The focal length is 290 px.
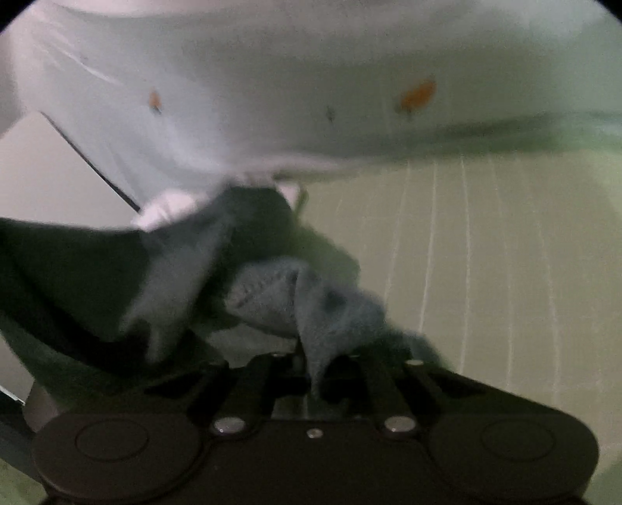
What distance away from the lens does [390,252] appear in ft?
0.946

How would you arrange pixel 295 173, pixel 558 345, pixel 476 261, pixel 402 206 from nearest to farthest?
pixel 558 345
pixel 476 261
pixel 402 206
pixel 295 173

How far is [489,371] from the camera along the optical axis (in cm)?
16.5

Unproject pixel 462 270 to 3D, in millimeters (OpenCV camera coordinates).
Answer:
(134, 14, 230)

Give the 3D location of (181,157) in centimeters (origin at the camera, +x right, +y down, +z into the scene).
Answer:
(-27.9, -20.7, 55.6)

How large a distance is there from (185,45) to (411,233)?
0.428 metres

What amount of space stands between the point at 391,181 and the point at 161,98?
17.58 inches

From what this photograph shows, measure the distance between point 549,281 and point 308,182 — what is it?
0.345m

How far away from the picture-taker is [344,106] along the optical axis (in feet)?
1.140

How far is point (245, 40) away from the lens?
0.304 m

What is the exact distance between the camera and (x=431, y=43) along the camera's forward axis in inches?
8.38

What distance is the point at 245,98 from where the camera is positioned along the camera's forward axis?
0.400 m

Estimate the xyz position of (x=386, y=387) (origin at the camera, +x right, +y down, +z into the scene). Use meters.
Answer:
(0.020, 0.036, 0.069)

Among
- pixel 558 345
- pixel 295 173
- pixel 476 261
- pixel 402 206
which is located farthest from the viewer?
pixel 295 173

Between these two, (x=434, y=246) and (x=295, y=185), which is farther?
(x=295, y=185)

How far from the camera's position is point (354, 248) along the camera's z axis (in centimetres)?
31.6

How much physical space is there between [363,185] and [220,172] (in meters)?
0.262

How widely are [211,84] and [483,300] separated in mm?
477

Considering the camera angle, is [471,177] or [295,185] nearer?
[471,177]

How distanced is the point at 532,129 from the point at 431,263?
8.05 inches

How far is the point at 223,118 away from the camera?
44.8cm

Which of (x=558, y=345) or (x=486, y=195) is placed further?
(x=486, y=195)

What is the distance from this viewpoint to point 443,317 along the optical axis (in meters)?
0.213
